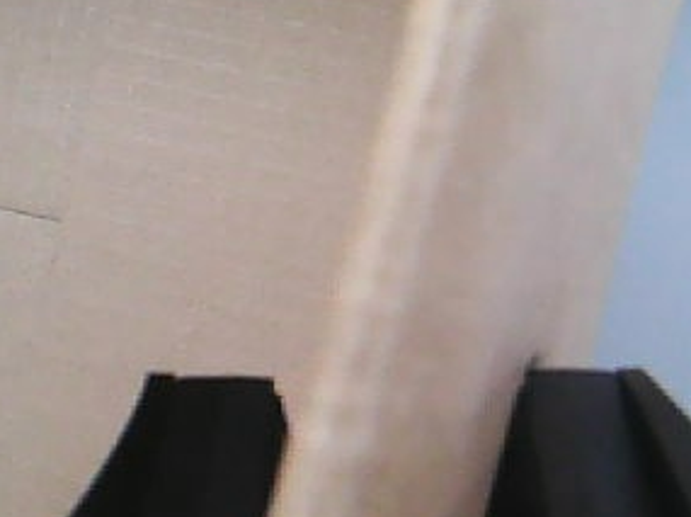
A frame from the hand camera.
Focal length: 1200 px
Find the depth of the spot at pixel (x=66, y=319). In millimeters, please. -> 341 mm.
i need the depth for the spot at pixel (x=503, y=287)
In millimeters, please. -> 96 mm.
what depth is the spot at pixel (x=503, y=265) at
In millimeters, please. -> 96 mm.
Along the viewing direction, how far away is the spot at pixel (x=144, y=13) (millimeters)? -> 337 mm.
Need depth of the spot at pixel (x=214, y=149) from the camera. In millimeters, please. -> 333 mm.
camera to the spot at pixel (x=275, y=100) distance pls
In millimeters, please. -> 326 mm.
